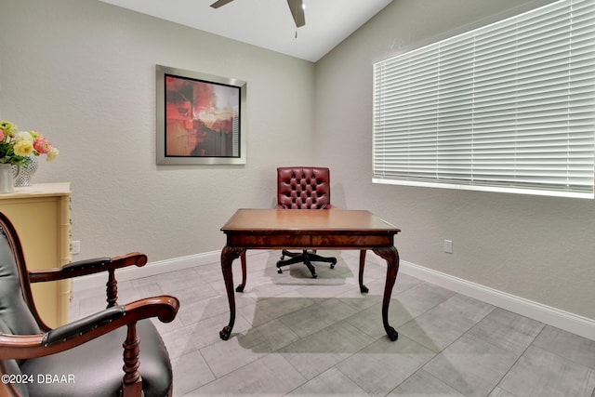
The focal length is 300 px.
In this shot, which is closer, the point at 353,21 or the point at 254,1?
the point at 254,1

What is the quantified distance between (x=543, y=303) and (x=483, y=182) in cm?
104

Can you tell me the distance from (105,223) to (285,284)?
188 cm

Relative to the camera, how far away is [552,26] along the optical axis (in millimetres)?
2213

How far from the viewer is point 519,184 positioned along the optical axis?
2.43 meters

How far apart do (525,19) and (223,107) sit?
9.77 feet

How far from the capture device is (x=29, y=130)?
2.54m

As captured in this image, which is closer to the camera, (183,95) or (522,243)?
(522,243)

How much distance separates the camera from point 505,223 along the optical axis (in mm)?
2496

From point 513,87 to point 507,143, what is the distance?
45 cm

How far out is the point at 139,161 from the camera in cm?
311

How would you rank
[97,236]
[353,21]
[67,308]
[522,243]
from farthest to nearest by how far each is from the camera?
[353,21] → [97,236] → [522,243] → [67,308]

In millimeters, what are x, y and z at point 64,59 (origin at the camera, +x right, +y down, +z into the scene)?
(-2076, -1243, 2658)

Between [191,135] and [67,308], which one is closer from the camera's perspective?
[67,308]

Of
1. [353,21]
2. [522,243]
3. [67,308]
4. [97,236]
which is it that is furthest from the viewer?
[353,21]

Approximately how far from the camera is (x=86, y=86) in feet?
9.09

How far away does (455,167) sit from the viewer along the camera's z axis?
2854mm

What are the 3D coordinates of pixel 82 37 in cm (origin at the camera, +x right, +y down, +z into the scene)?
(-196, -147, 272)

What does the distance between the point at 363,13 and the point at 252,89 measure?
1.57m

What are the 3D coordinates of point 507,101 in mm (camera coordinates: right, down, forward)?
(1732, -799, 2465)

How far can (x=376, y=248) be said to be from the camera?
1.97m

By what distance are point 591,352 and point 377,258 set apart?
6.48 feet

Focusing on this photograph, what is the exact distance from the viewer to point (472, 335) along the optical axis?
211 cm
